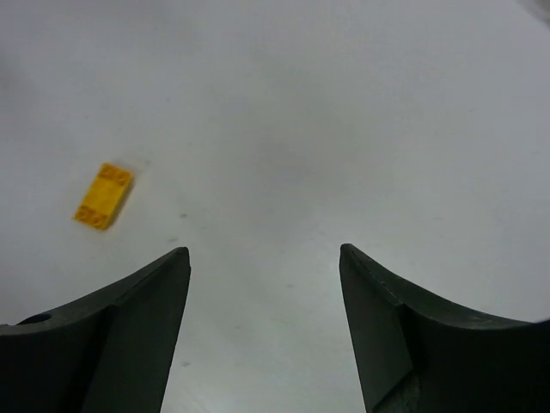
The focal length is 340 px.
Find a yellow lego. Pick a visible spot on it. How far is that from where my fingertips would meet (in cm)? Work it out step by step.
Where the fingertips would meet: pixel (264, 253), depth ≈ 14.9 cm
Yellow lego: pixel (98, 210), depth ≈ 32.4 cm
Ahead = object depth − fingertip depth = 32.4 − 14.9 = 17.5 cm
Right of the fingertips ≈ -16.6 cm
Down from the fingertips ≈ -1.8 cm
Straight-line distance = √(ahead² + right² + down²) = √(17.5² + (-16.6)² + (-1.8)²) = 24.2 cm
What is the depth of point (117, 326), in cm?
8.1
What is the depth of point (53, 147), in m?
0.352
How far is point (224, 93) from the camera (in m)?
0.375
